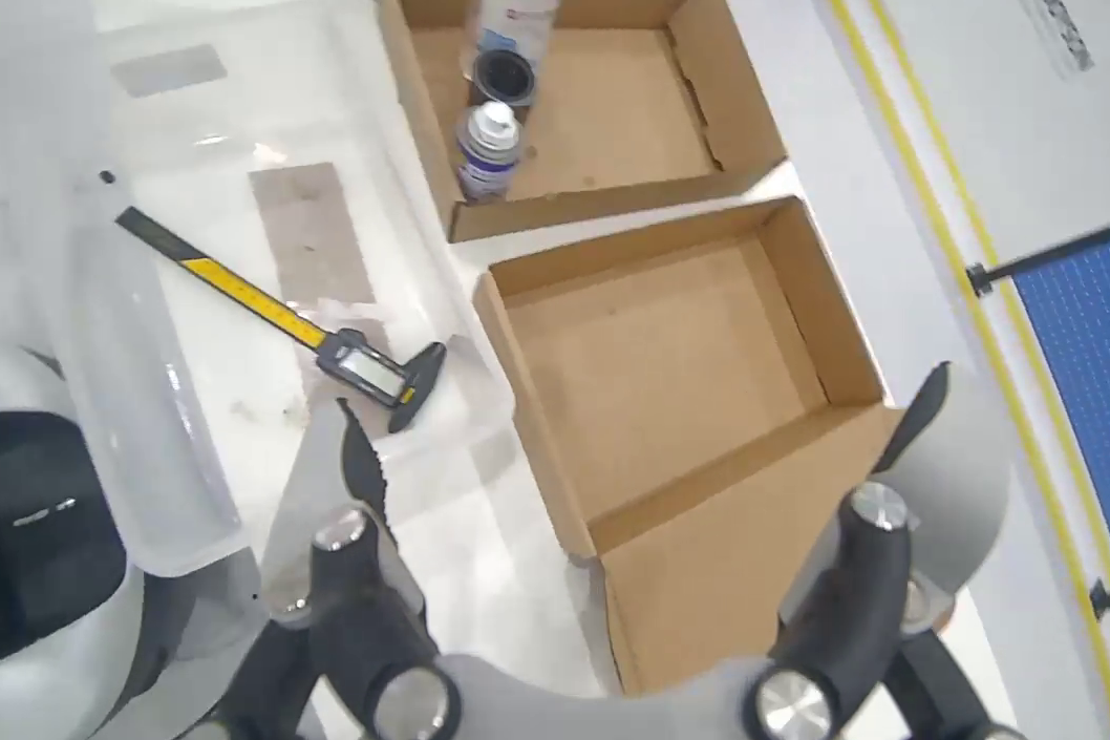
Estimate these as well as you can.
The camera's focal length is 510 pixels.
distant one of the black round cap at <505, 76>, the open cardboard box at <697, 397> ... The open cardboard box
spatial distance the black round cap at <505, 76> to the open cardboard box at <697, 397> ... 310 millimetres
